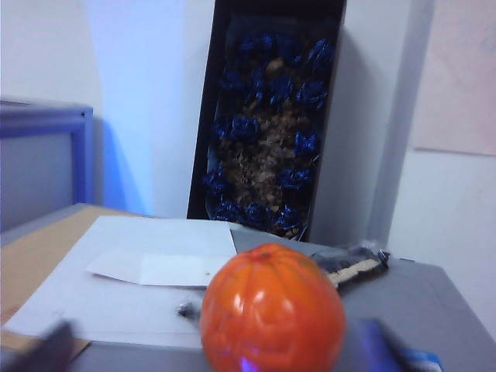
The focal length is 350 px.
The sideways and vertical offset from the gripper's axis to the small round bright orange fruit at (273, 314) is 0.7 in right and 2.2 in down.
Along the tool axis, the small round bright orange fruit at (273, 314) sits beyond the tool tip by 1.8 in.
